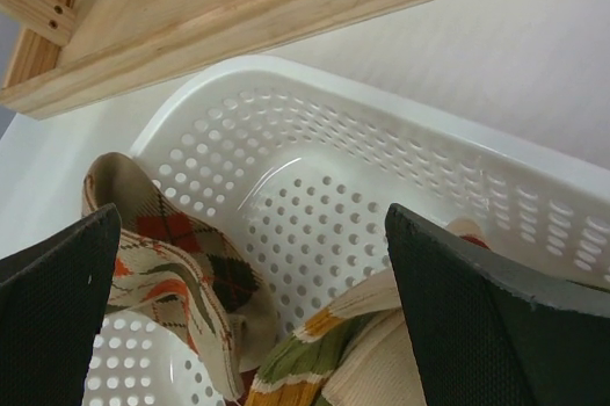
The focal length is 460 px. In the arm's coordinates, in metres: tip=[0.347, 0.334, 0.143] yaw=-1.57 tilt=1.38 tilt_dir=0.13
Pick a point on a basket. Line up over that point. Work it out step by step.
Basket: pixel (291, 157)
Spot straight below the gripper: (387, 283)
Offset right in the picture ≈ -0.048 m
Offset up in the picture ≈ 0.085 m
Picture right, in the arm's axes = (cos(yaw), sin(yaw)) = (cos(-1.57), sin(-1.57)) = (0.001, -1.000)
Picture up, in the arm's axes = (-sin(yaw), cos(yaw)) = (1.000, 0.001)
Move = offset right · picture right + offset up · picture up = -0.048 · (0.001, -1.000) + 0.085 · (1.000, 0.001) = (0.085, 0.048) m
Target = tip + move = (0.347, 0.334) + (0.085, 0.048) = (0.432, 0.382) m
Length of the move = √(0.085² + 0.048²) = 0.098 m
Already lined up (within 0.02 m)? 0.098 ≥ 0.02, so no
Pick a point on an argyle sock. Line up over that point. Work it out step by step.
Argyle sock: pixel (181, 274)
Spot straight below the gripper: (387, 283)
Offset right in the picture ≈ -0.084 m
Offset up in the picture ≈ 0.002 m
Picture right, in the arm's axes = (cos(yaw), sin(yaw)) = (cos(-1.57), sin(-1.57)) = (0.001, -1.000)
Picture up, in the arm's axes = (-sin(yaw), cos(yaw)) = (1.000, 0.001)
Move = offset right · picture right + offset up · picture up = -0.084 · (0.001, -1.000) + 0.002 · (1.000, 0.001) = (0.002, 0.084) m
Target = tip + move = (0.347, 0.334) + (0.002, 0.084) = (0.349, 0.418) m
Length of the move = √(0.002² + 0.084²) = 0.084 m
Already lined up (within 0.02 m)? 0.084 ≥ 0.02, so no
